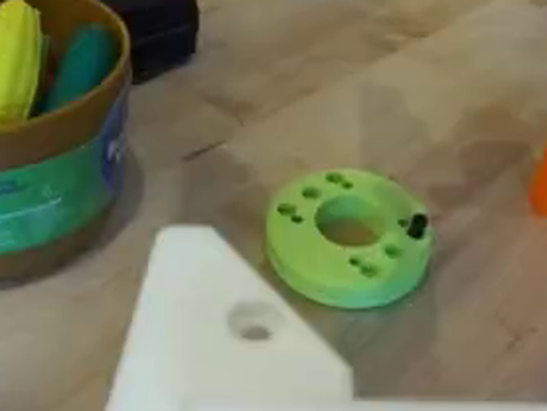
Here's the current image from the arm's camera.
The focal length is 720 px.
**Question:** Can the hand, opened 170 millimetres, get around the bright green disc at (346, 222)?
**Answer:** Yes

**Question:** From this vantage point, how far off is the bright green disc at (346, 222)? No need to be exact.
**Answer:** 40 centimetres

